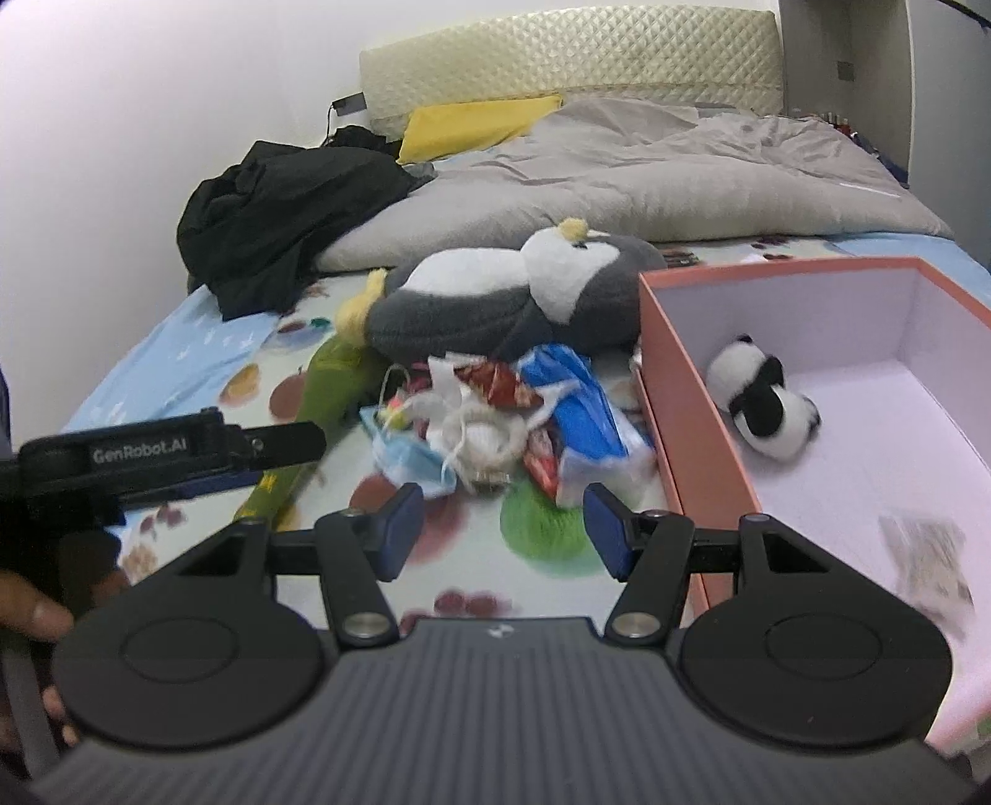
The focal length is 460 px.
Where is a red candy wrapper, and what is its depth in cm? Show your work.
Position in the image: (493, 378)
Edge pixels: (485, 402), (513, 370)
Span in pixels = sqrt((513 - 485)^2 + (402 - 370)^2) = 43 px
True span ≈ 3.3 cm
Depth = focal length * true span / span in pixels = 460 * 3.3 / 43 = 35.3 cm
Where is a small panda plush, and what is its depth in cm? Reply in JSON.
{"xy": [775, 420], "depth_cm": 28.3}
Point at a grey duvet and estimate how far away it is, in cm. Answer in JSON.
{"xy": [648, 171], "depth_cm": 64.9}
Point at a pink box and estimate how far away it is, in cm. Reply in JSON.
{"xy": [886, 342], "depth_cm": 34.8}
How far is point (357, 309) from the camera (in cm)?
41.3
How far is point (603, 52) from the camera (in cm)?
149.0
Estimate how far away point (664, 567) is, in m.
0.072
